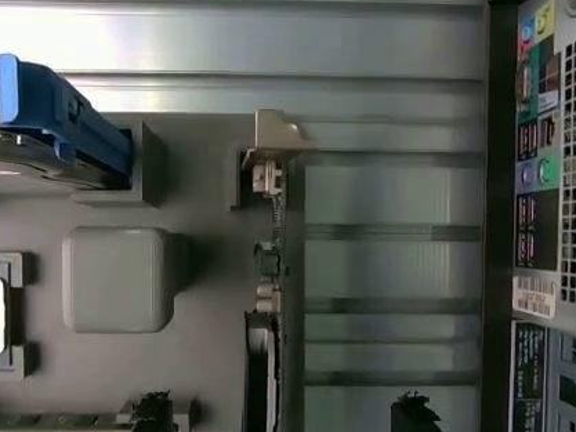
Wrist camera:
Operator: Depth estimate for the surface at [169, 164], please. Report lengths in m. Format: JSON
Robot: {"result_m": 0.285}
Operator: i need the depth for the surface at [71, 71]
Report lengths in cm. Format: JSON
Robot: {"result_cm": 28.7}
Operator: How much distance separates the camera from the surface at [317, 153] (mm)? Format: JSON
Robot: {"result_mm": 296}
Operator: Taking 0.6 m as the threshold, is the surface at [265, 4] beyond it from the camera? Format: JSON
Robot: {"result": false}
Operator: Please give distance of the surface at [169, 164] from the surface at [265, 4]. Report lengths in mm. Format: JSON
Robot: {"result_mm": 100}
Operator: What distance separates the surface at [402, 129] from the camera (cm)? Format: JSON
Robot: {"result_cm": 29.8}
